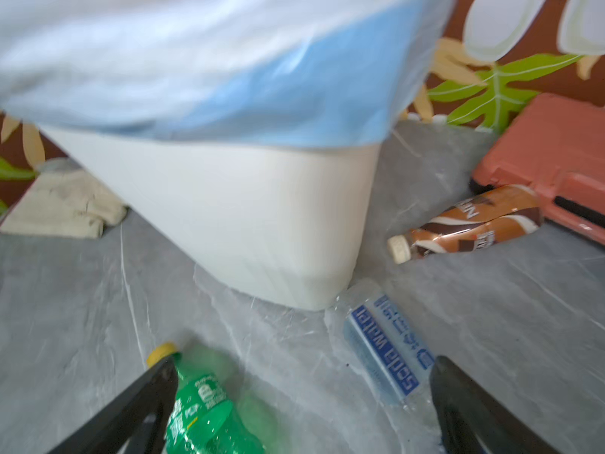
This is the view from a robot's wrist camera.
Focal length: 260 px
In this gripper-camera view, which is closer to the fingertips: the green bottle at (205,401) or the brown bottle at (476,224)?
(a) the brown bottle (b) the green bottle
(b)
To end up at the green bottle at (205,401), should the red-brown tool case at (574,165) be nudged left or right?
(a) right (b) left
(b)
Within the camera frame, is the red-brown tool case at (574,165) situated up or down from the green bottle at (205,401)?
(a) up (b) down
(a)
